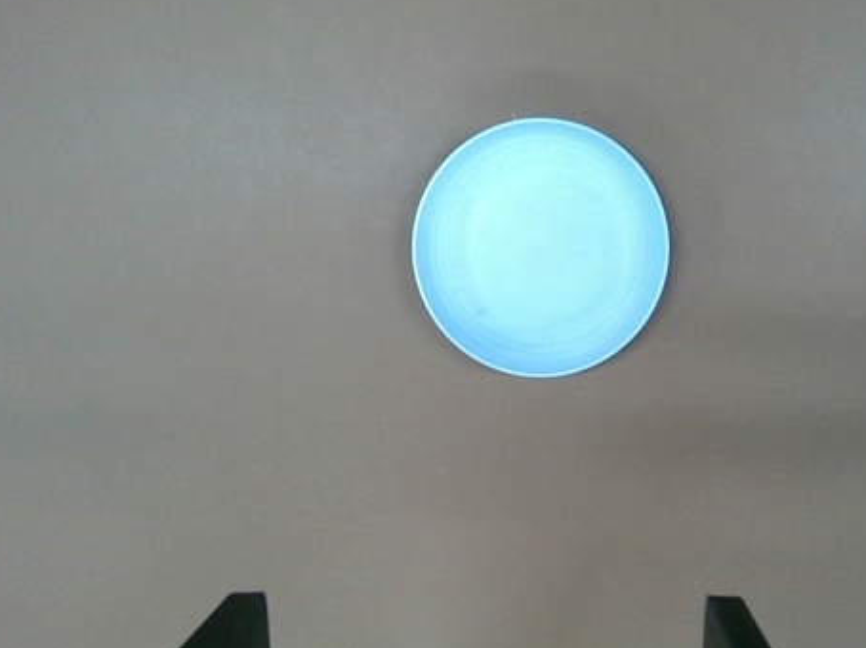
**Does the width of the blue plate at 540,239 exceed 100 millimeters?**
Yep.

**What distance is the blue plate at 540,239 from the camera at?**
Somewhere near 58.9 centimeters.

